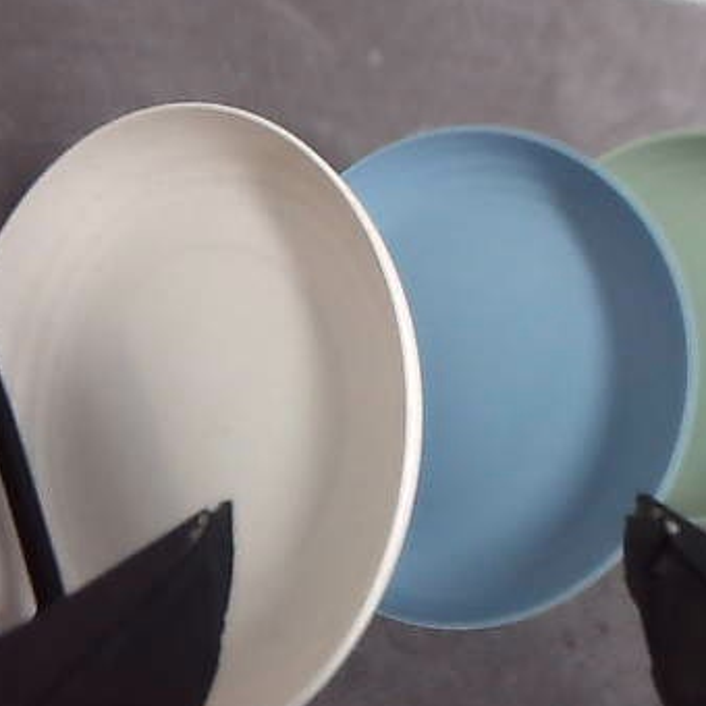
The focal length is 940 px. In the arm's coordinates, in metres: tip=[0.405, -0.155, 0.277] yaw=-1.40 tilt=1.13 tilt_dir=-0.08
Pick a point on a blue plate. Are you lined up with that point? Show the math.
Blue plate: pixel (532, 358)
Where the gripper would land if lowered vertically: below the image
Offset right in the image: about 0.119 m
Offset up in the image: about 0.178 m
Image right, in the arm's axes = (cos(yaw), sin(yaw)) = (cos(-1.40), sin(-1.40)) = (0.170, -0.985)
Image up, in the arm's axes = (-sin(yaw), cos(yaw)) = (0.985, 0.170)
Move = offset right * image right + offset up * image up = 0.119 * (0.170, -0.985) + 0.178 * (0.985, 0.170) = (0.196, -0.087) m
Goal = tip + move = (0.405, -0.155) + (0.196, -0.087) = (0.601, -0.242) m
Distance to move = sqrt(0.196^2 + (-0.087)^2) = 0.214 m
Lined up (within 0.02 m)? 0.214 >= 0.02, so no
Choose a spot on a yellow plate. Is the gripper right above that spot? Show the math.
Yellow plate: pixel (192, 393)
Where the gripper would land if lowered vertically: below the image
Offset right in the image: about -0.009 m
Offset up in the image: about 0.128 m
Image right, in the arm's axes = (cos(yaw), sin(yaw)) = (cos(-1.40), sin(-1.40)) = (0.170, -0.985)
Image up, in the arm's axes = (-sin(yaw), cos(yaw)) = (0.985, 0.170)
Move = offset right * image right + offset up * image up = -0.009 * (0.170, -0.985) + 0.128 * (0.985, 0.170) = (0.125, 0.031) m
Goal = tip + move = (0.405, -0.155) + (0.125, 0.031) = (0.530, -0.124) m
Distance to move = sqrt(0.125^2 + 0.031^2) = 0.129 m
Lined up (within 0.02 m)? 0.129 >= 0.02, so no
